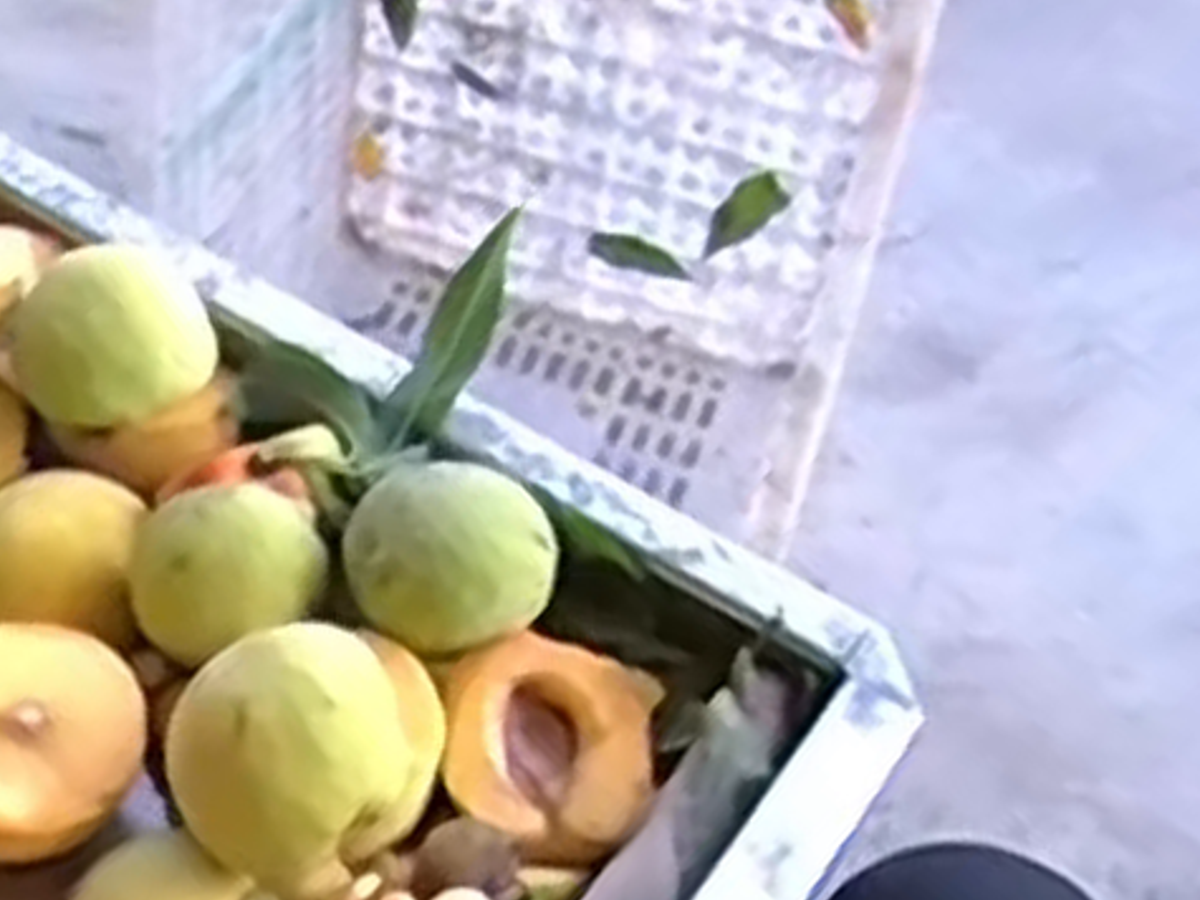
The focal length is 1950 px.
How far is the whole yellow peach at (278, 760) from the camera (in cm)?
50.9
